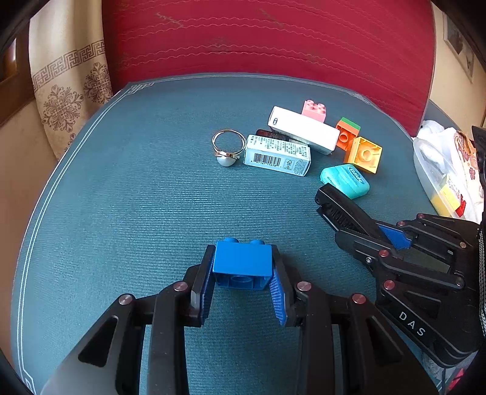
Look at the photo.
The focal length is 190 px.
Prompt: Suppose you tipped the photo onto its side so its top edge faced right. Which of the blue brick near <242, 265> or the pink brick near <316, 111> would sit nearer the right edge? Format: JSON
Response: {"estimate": "the pink brick"}

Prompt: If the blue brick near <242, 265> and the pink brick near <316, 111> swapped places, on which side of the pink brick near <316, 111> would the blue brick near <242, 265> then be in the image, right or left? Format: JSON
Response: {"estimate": "right"}

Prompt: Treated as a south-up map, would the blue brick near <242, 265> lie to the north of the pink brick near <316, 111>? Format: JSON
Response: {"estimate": "yes"}

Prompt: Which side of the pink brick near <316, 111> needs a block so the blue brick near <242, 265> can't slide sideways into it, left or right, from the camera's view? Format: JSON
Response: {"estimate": "left"}

